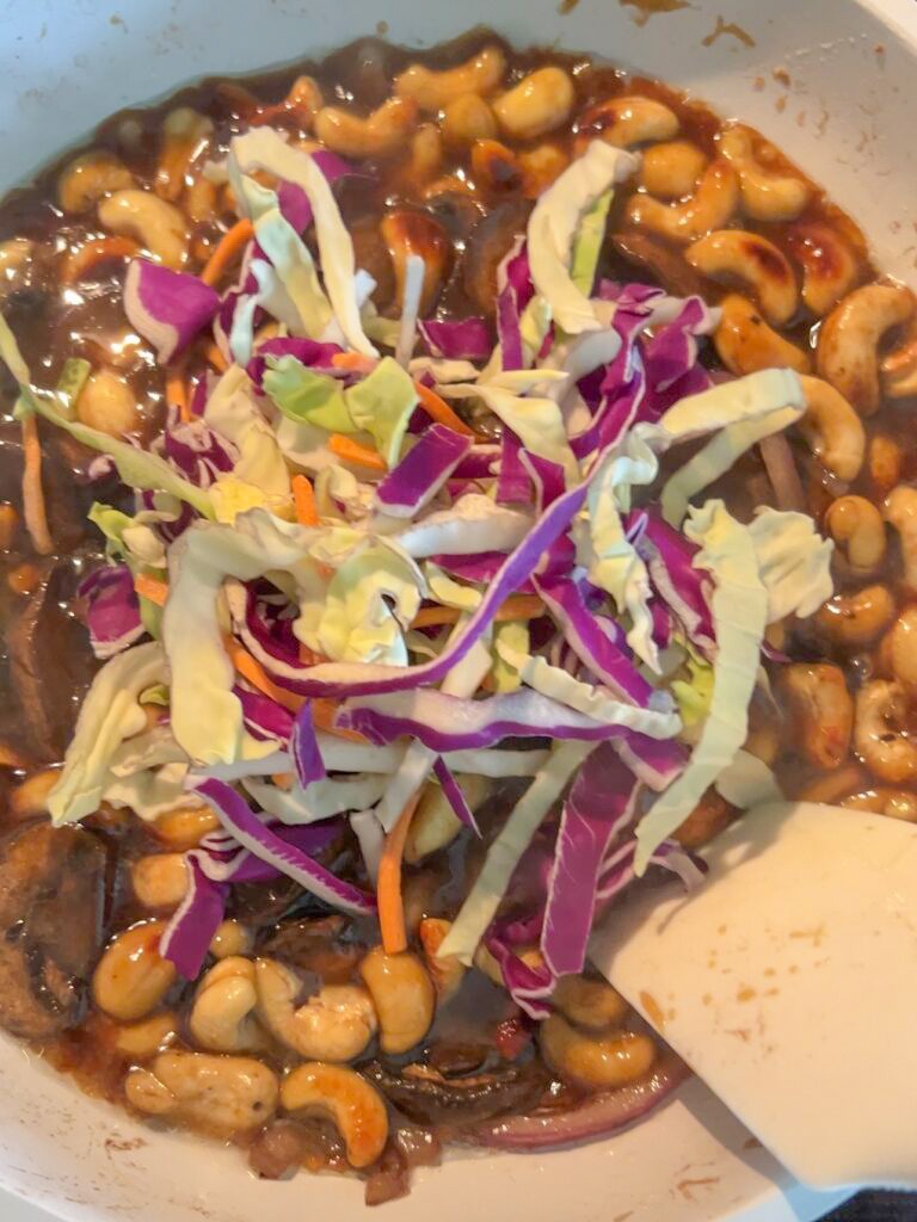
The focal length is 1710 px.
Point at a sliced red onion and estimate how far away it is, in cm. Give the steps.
Location: (588, 1114)
Edge pixels: (477, 1142), (690, 1074)
Size in pixels = √((690 − 477)² + (1142 − 1074)²) = 224 px
Real size ≈ 3.9 cm
Distance = focal length × real size / size in pixels = 1710 × 3.9 / 224 = 29.8 cm
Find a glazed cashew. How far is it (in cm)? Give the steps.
Location: (205, 1091)
Edge pixels: (124, 1082), (276, 1099)
Size in pixels = √((276 − 124)² + (1099 − 1082)²) = 153 px
Real size ≈ 2.6 cm
Distance = focal length × real size / size in pixels = 1710 × 2.6 / 153 = 29.1 cm
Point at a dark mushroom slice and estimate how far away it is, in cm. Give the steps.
Location: (457, 1092)
Edge pixels: (369, 1080), (541, 1092)
Size in pixels = √((541 − 369)² + (1092 − 1080)²) = 172 px
Real size ≈ 3.0 cm
Distance = focal length × real size / size in pixels = 1710 × 3.0 / 172 = 29.8 cm
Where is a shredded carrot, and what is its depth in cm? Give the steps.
Location: (394, 882)
Edge pixels: (388, 954), (416, 794)
Size in pixels = √((416 − 388)² + (954 − 794)²) = 162 px
Real size ≈ 2.8 cm
Distance = focal length × real size / size in pixels = 1710 × 2.8 / 162 = 29.6 cm
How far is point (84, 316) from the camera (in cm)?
32.2
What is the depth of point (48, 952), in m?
0.297
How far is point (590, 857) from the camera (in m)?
0.285
